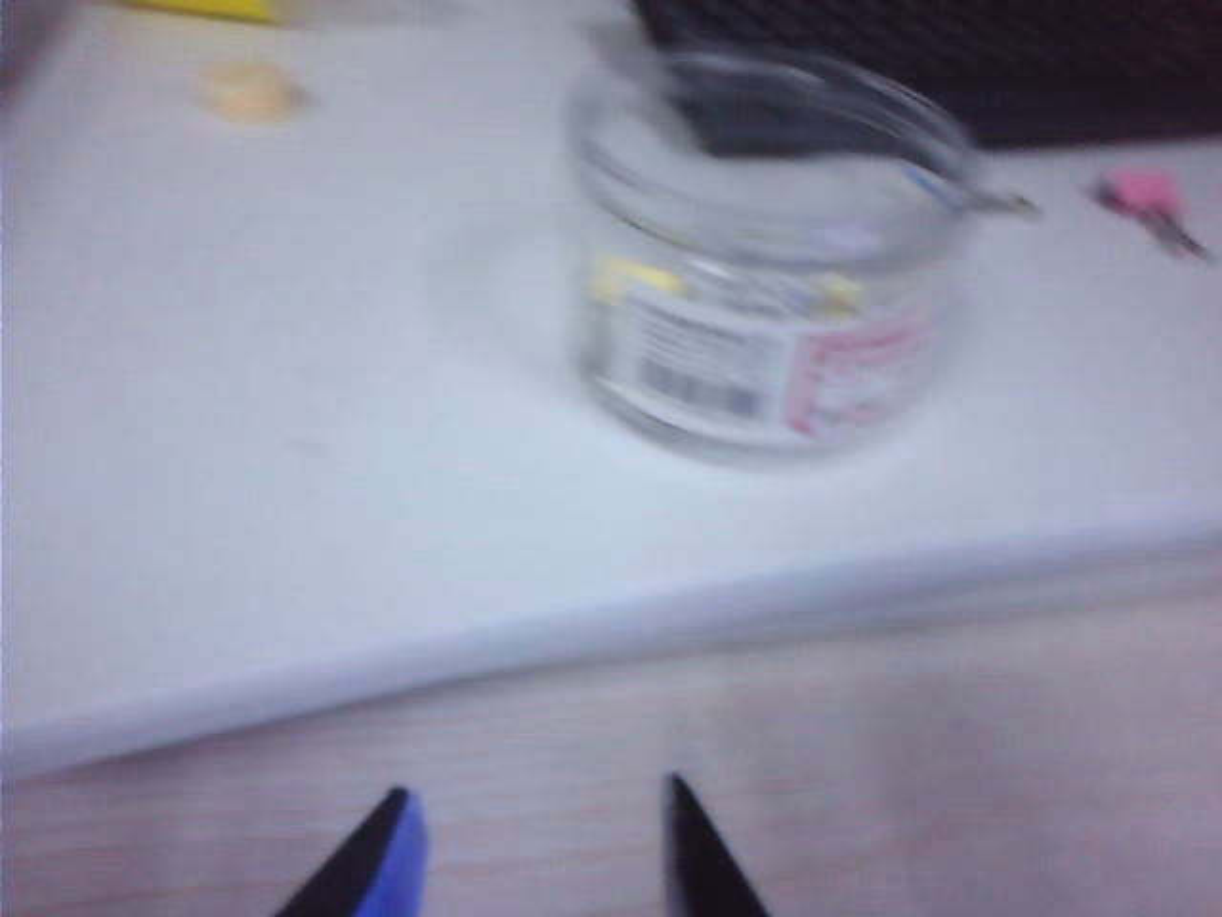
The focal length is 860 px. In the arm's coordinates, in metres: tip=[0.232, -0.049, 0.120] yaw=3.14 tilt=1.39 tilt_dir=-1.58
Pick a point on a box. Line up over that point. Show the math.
Box: at (764, 287)
Spot straight below the gripper: below the picture
Gap right in the picture ~ 0.038 m
Gap up in the picture ~ 0.119 m
Picture right, in the arm's axes = (cos(yaw), sin(yaw)) = (cos(3.14), sin(3.14)) = (-1.000, 0.002)
Picture up, in the arm's axes = (-sin(yaw), cos(yaw)) = (-0.002, -1.000)
Move = gap right * picture right + gap up * picture up = 0.038 * (-1.000, 0.002) + 0.119 * (-0.002, -1.000) = (-0.038, -0.119) m
Goal = tip + move = (0.232, -0.049) + (-0.038, -0.119) = (0.194, -0.168) m
Length of the move = sqrt((-0.038)**2 + (-0.119)**2) = 0.125 m
Lined up before the move (within 0.02 m)? 0.125 >= 0.02, so no
